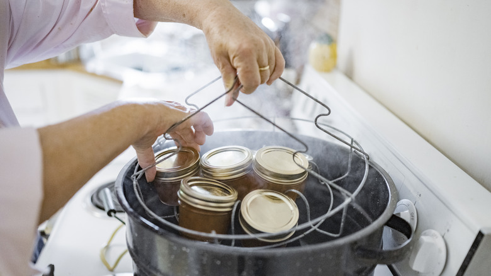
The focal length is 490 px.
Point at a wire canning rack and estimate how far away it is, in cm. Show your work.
Position in the image: (301, 230)
Opposite edges: (133, 184), (365, 181)
Apparent size = sqrt((365 - 133)^2 + (184 - 181)^2) = 232 px
Physical size ≈ 32.1 cm
Depth = focal length * physical size / apparent size = 490 * 32.1 / 232 = 67.8 cm
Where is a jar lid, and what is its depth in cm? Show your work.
Position in the image: (207, 193)
Opposite edges: (179, 188), (236, 200)
Apparent size = sqrt((236 - 179)^2 + (200 - 188)^2) = 58 px
Physical size ≈ 7.2 cm
Depth = focal length * physical size / apparent size = 490 * 7.2 / 58 = 60.8 cm
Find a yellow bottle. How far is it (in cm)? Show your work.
Position in the image: (323, 53)
Opposite edges: (321, 71), (323, 33)
Apparent size = sqrt((323 - 321)^2 + (71 - 33)^2) = 38 px
Physical size ≈ 8.8 cm
Depth = focal length * physical size / apparent size = 490 * 8.8 / 38 = 113.5 cm
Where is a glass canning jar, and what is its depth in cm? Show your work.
Position in the image: (205, 206)
Opposite edges: (204, 178), (205, 241)
Apparent size = sqrt((205 - 204)^2 + (241 - 178)^2) = 63 px
Physical size ≈ 7.8 cm
Depth = focal length * physical size / apparent size = 490 * 7.8 / 63 = 60.7 cm
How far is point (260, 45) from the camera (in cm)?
61.7
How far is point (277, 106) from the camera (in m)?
1.267
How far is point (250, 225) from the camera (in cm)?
59.2
